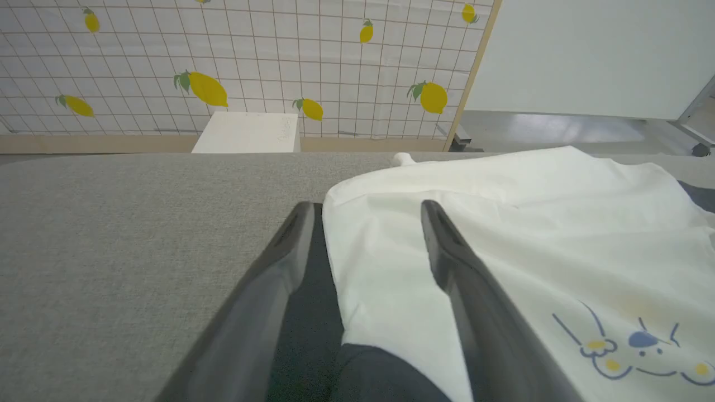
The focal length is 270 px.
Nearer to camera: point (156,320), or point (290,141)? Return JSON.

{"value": "point (156,320)"}

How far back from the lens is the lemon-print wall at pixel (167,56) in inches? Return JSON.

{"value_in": 23.5}

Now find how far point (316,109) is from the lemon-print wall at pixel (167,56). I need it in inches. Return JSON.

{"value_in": 13.7}

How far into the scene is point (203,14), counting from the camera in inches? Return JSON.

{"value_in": 21.6}

